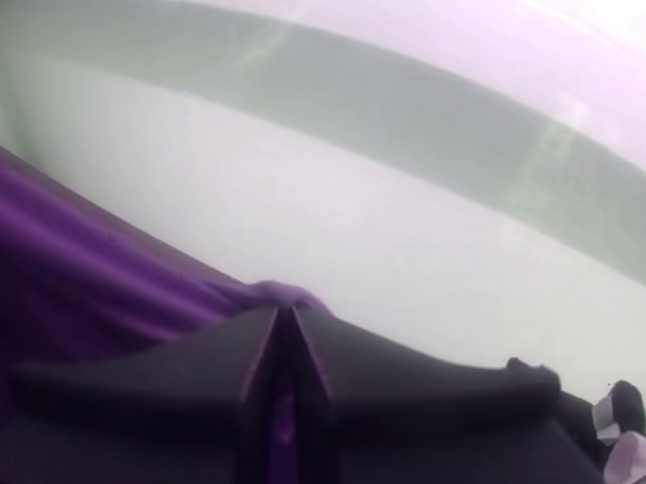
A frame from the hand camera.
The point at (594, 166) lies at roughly 230 mm from the camera.
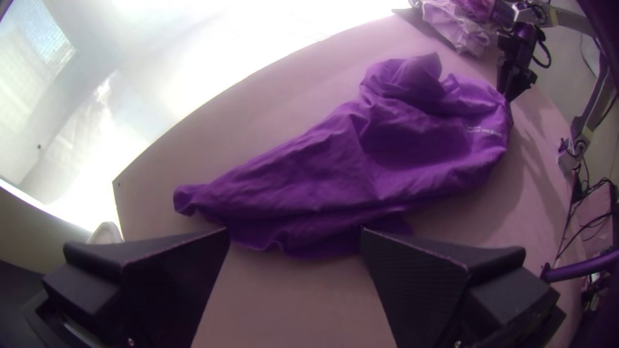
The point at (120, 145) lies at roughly 448 mm from the camera.
